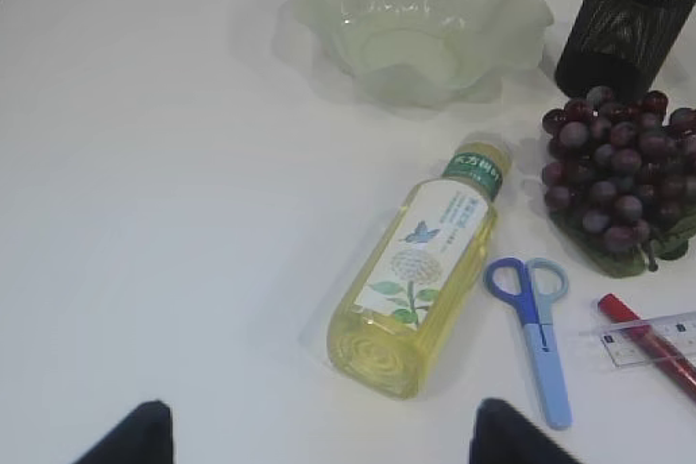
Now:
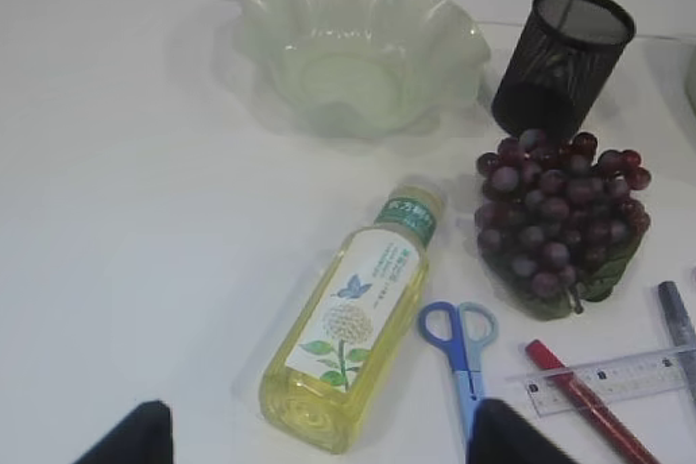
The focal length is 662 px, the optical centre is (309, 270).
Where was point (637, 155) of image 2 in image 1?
out of view
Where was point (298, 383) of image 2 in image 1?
[369, 321]
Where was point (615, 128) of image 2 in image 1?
[686, 91]
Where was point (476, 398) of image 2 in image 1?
[548, 349]
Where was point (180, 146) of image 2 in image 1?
[243, 115]
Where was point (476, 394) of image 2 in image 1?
[548, 347]
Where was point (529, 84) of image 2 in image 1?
[595, 45]
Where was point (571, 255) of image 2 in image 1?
[644, 210]
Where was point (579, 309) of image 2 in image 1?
[653, 267]
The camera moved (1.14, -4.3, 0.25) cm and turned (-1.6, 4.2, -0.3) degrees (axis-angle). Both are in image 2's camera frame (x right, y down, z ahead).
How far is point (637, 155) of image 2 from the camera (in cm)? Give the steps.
Match in image 1: out of view, so can't triangulate
Depth by eye ≈ 51.9 cm
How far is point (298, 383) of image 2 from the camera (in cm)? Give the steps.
Match in image 1: (369, 321)
Lens distortion: small
Corrected for the turn = (369, 321) rotated by (1.6, -4.2, 0.3) degrees = (320, 302)
Shift in y = 302 - 383 = -81 px
Pixels from centre = 302 - 270 = 32 px
Depth = (focal length * move down - pixels from centre * move ahead) / shift = (662 * (-4.3) - 32 * 0.25) / (-81) = (-2846.6 - 8) / (-81) = -2854.6 / (-81) = 35.2 cm
